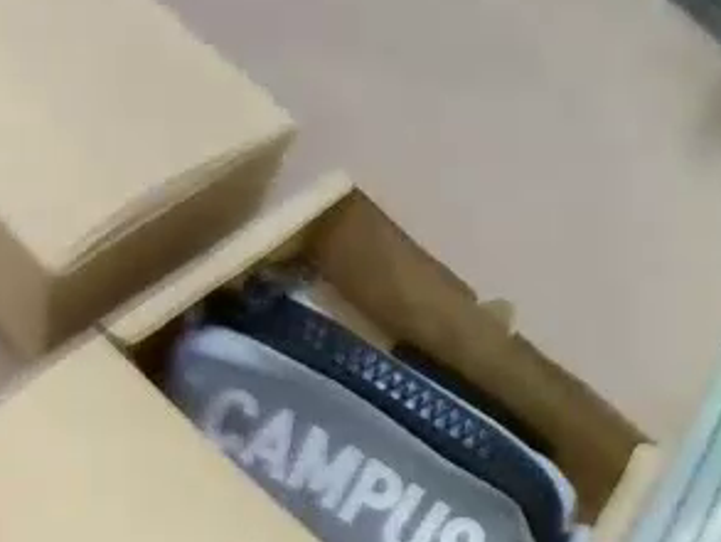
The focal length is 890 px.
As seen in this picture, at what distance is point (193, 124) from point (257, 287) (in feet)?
0.327

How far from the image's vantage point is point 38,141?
425 mm

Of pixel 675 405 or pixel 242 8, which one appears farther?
pixel 242 8

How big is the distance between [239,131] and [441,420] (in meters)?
0.195

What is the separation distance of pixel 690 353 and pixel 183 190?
40.8 cm

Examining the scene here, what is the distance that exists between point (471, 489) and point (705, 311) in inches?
14.43

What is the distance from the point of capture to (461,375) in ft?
1.765

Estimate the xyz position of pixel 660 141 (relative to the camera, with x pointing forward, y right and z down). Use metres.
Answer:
(0.816, 0.284, -0.127)

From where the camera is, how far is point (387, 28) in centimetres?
75.3

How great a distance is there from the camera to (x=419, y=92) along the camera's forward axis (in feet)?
2.347

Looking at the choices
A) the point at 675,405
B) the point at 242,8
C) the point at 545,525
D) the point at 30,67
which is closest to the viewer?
the point at 545,525

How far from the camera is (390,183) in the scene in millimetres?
636

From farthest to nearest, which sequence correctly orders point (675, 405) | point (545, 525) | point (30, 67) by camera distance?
point (675, 405) → point (30, 67) → point (545, 525)

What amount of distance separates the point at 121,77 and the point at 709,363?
47.4 centimetres

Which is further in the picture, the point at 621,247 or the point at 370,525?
the point at 621,247

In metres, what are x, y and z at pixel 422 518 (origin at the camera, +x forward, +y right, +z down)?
(0.415, 0.028, 0.118)

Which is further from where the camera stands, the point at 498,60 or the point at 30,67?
the point at 498,60

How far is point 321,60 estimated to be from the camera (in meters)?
0.691

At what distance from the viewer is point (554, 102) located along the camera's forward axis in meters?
0.785

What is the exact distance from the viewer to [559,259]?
656 mm

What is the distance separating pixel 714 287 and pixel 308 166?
0.356m

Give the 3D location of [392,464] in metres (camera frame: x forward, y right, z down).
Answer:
(0.423, 0.014, 0.093)

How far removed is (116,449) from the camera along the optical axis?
1.165ft
